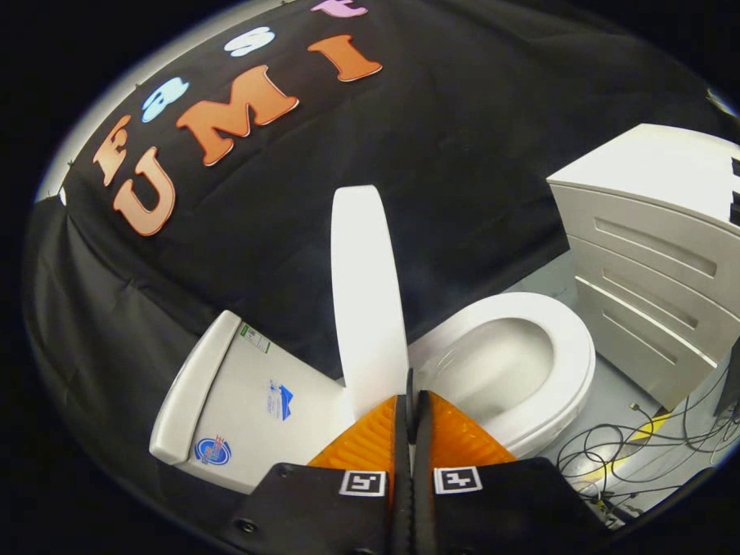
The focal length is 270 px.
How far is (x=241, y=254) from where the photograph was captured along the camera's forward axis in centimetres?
93.2

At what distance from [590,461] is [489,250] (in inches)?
38.53

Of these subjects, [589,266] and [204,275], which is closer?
[589,266]

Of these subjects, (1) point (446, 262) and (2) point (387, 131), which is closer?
(2) point (387, 131)

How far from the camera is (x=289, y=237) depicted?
0.927 metres

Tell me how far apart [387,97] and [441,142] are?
0.276 m

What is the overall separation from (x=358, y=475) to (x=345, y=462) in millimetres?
17

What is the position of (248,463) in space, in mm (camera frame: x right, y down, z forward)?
(-173, 266, 237)

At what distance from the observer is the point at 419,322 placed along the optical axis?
46.74 inches

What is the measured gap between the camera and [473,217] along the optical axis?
0.960m

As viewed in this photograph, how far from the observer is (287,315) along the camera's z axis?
1095 mm

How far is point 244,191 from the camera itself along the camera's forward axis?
82.0 cm

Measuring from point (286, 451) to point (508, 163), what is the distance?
1179 mm

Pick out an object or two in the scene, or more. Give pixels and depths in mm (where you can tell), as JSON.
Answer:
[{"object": "tank", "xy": [239, 403], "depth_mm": 324}, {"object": "grey drawer cabinet", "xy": [657, 281]}, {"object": "white toilet lid", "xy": [367, 289]}]

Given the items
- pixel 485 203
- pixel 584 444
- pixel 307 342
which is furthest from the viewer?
pixel 307 342

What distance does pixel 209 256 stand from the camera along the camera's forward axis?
91.2 centimetres

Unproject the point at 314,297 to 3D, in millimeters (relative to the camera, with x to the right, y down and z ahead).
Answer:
(-227, 92, 1066)

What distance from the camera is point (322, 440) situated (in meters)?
0.370
